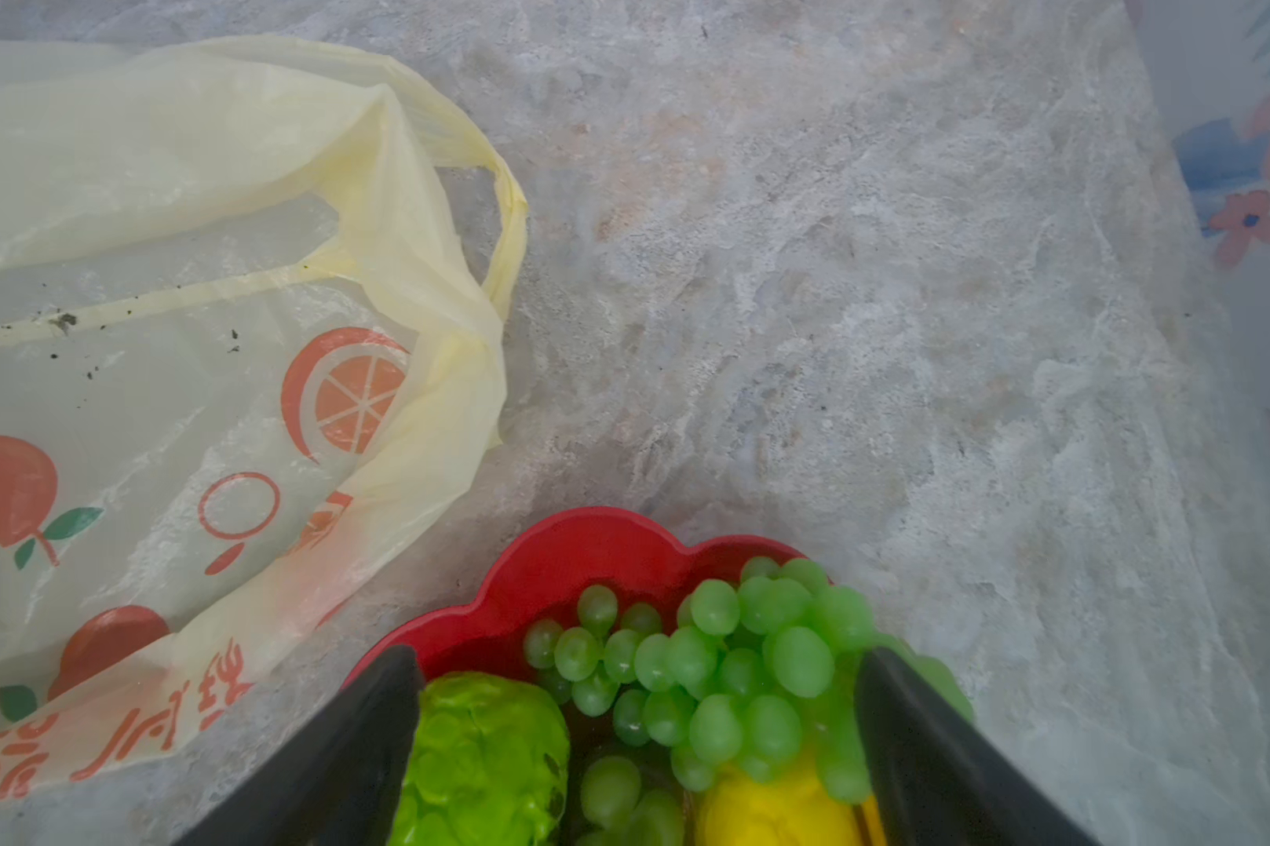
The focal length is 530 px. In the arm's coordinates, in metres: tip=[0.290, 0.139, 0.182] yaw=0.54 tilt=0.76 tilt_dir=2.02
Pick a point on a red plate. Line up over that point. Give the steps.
Red plate: pixel (585, 546)
Going straight down, the gripper lands at: (621, 599)
Offset right in the image ~ -0.017 m
Offset up in the image ~ 0.021 m
Image right, in the arm's axes = (cos(yaw), sin(yaw)) = (cos(0.54), sin(0.54)) = (0.858, 0.514)
Image up, in the arm's axes = (-sin(yaw), cos(yaw)) = (-0.514, 0.858)
Move = offset right * image right + offset up * image up = -0.017 * (0.858, 0.514) + 0.021 * (-0.514, 0.858) = (-0.025, 0.009) m
Target = tip + move = (0.290, 0.139) + (-0.025, 0.009) = (0.265, 0.148) m
Length of the move = sqrt((-0.025)**2 + 0.009**2) = 0.027 m
Already lined up (within 0.02 m)? 0.027 >= 0.02, so no
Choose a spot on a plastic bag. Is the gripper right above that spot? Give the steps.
Plastic bag: pixel (214, 363)
Going straight down, the gripper lands at: (621, 599)
Offset right in the image ~ -0.205 m
Offset up in the image ~ 0.102 m
Image right, in the arm's axes = (cos(yaw), sin(yaw)) = (cos(0.54), sin(0.54)) = (0.858, 0.514)
Image up, in the arm's axes = (-sin(yaw), cos(yaw)) = (-0.514, 0.858)
Move = offset right * image right + offset up * image up = -0.205 * (0.858, 0.514) + 0.102 * (-0.514, 0.858) = (-0.228, -0.018) m
Target = tip + move = (0.290, 0.139) + (-0.228, -0.018) = (0.062, 0.121) m
Length of the move = sqrt((-0.228)**2 + (-0.018)**2) = 0.229 m
Lined up (within 0.02 m)? 0.229 >= 0.02, so no
